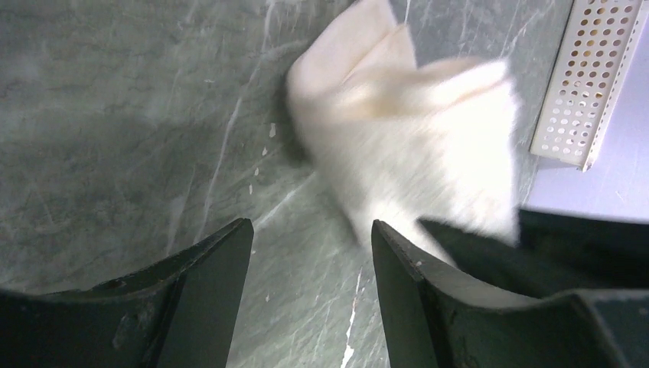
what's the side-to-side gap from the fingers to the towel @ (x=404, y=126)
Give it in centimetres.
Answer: Looks like 3.7 cm to the right.
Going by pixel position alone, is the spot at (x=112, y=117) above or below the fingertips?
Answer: The spot at (x=112, y=117) appears above the fingertips in the frame.
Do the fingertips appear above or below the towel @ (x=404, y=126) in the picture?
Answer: The fingertips appear below the towel @ (x=404, y=126) in the picture.
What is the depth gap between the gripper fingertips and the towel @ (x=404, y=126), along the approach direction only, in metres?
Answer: The towel @ (x=404, y=126): 0.018 m.
